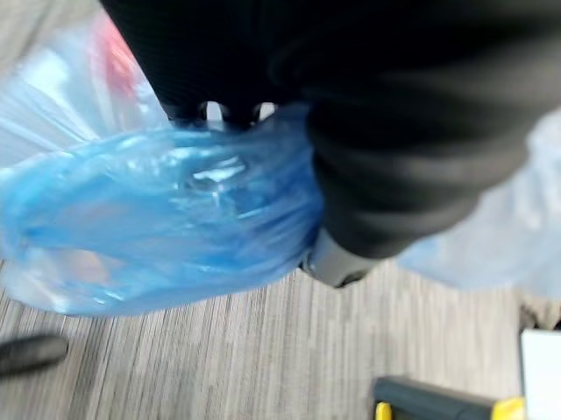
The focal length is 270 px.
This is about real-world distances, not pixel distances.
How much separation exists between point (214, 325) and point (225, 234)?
0.60 m

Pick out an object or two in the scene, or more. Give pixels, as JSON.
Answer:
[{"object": "blue film", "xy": [166, 227]}]

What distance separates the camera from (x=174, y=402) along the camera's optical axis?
568 millimetres

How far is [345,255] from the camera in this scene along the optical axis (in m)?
0.10

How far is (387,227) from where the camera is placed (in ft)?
0.23

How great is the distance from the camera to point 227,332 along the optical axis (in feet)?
2.15

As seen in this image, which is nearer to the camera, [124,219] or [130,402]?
[124,219]

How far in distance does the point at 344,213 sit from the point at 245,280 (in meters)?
0.06

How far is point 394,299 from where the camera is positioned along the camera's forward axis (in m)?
1.20

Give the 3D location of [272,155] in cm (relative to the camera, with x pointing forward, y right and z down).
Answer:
(9.2, -0.5, -2.4)

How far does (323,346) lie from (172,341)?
491 millimetres

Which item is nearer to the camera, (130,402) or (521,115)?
(521,115)

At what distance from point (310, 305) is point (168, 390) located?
0.43m

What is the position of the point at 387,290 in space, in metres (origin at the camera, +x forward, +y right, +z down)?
(1.159, 0.425, 0.272)

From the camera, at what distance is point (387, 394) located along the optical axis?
103.0 cm

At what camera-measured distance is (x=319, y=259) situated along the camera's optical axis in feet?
0.36

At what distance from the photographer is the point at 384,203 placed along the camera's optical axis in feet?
0.21

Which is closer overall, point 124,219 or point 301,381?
point 124,219
